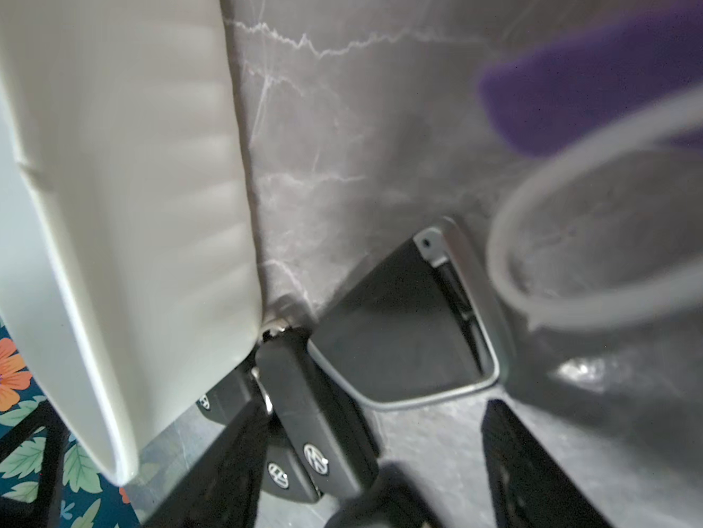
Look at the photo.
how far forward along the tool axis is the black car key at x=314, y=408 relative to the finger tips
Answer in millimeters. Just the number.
25
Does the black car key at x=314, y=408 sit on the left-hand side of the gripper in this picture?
Yes.
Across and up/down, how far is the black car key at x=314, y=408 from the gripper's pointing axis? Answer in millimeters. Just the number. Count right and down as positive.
(-18, 29)
